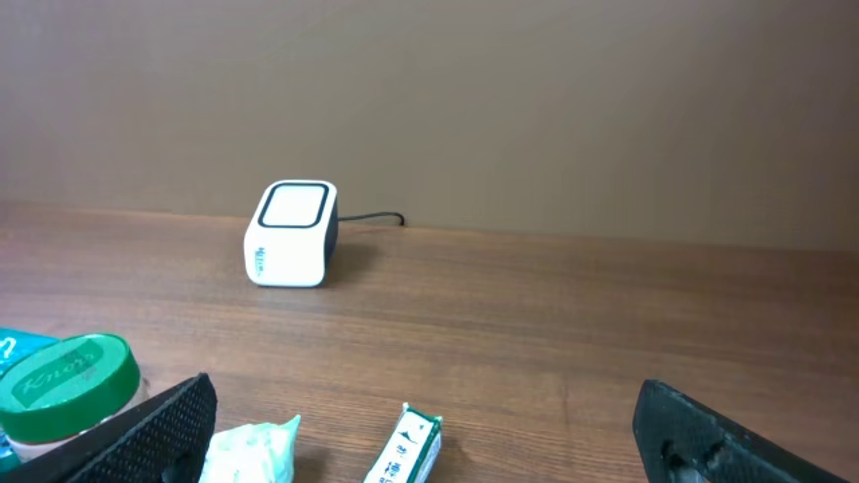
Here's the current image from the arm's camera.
**Question:** Sweeping a vertical line from the image's left edge toward its right, would it reach the green lid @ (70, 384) before the white barcode scanner?
**Answer:** yes

**Question:** If the arm picks up objects in order from the right of the image to the left, which does it grab first, the green lid or the white barcode scanner?
**Answer:** the white barcode scanner

**Question:** If a sonar at the camera pinged, whose echo would come back last, the white barcode scanner or the green lid?
**Answer:** the white barcode scanner

**Question:** Does `assert z(the white barcode scanner) <= z(the green lid)` pass, with z the distance along the camera's optical axis?
**Answer:** no

